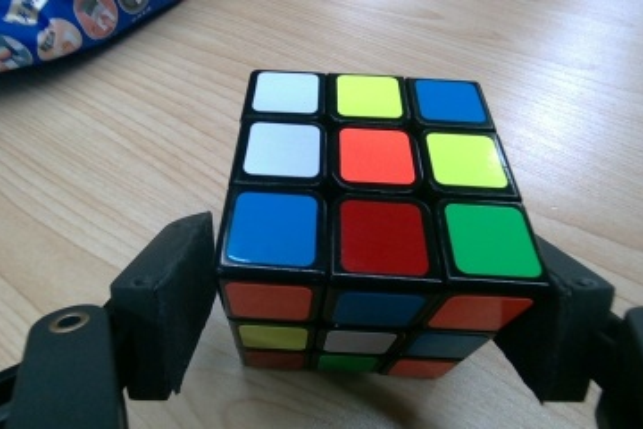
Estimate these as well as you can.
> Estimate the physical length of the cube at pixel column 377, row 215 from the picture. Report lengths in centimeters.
7.3 cm.
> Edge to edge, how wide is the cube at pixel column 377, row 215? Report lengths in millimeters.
52 mm.
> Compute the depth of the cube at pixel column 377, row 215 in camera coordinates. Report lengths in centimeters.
6.5 cm.
